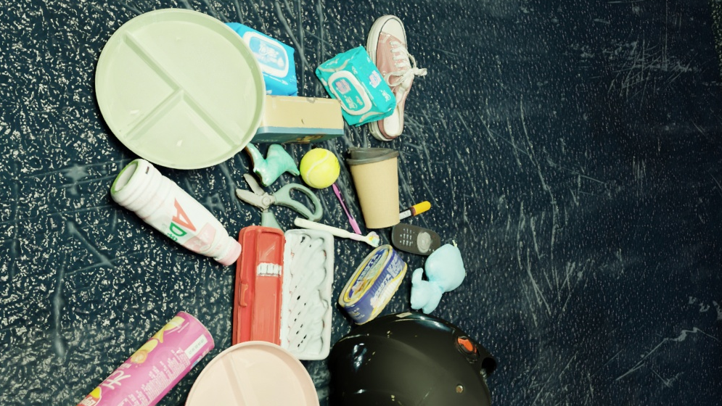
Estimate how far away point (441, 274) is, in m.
1.242
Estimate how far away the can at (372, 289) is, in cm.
114.1
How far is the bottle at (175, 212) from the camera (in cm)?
92.4
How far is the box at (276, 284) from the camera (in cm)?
101.4
